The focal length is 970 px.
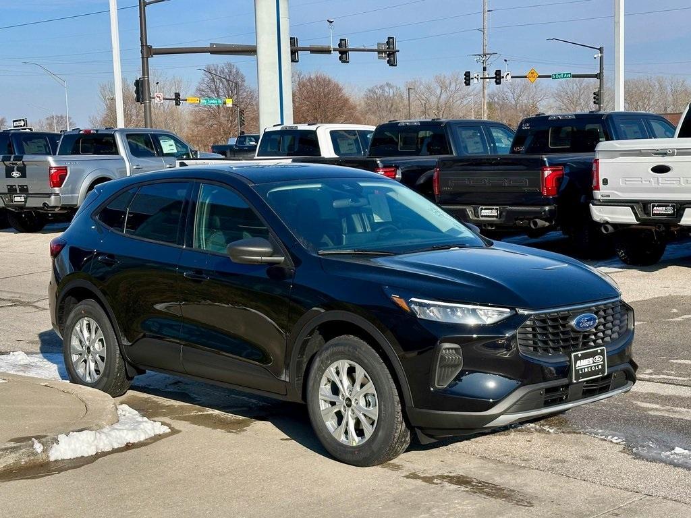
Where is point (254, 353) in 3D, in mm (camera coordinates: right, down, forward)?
(-558, 583, 5984)

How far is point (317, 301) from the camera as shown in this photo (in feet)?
18.3

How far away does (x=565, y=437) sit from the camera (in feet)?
19.5

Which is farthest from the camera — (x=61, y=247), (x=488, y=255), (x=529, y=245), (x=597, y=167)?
(x=529, y=245)

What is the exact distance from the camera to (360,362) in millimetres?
5312

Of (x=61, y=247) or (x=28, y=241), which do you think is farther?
(x=28, y=241)

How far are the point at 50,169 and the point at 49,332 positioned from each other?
10628 mm

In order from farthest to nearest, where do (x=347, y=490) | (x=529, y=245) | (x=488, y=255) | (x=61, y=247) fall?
(x=529, y=245), (x=61, y=247), (x=488, y=255), (x=347, y=490)

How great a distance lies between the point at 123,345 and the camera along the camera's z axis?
698 cm

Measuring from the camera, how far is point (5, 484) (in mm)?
5312

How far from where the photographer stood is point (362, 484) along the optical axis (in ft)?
16.8

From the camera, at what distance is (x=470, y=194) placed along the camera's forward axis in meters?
13.9

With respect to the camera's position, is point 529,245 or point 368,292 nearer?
point 368,292

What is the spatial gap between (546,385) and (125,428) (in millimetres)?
2676

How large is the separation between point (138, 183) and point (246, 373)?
1.97 m

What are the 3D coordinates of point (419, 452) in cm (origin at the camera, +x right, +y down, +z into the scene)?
(43, 114, 569)

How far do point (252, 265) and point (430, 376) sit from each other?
1514 millimetres

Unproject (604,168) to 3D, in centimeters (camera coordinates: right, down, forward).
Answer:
(327, -115, 1230)

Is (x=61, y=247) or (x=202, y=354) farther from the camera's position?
(x=61, y=247)

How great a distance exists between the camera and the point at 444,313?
5.11 metres

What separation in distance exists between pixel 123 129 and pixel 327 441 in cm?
1711

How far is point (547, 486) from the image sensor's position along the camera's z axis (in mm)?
5031

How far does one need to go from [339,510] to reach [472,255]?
6.19ft
